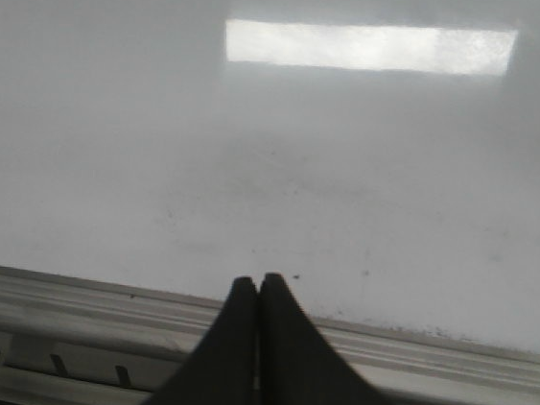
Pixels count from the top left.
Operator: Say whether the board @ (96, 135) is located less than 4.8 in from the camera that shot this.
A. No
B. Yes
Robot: A
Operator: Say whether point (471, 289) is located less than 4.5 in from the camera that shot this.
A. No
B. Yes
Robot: A
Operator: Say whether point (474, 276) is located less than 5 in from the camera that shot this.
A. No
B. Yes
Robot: A
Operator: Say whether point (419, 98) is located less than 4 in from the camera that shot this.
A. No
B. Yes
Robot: A
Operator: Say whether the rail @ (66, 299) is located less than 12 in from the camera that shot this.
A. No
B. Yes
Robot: B
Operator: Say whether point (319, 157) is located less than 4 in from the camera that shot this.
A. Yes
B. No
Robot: B
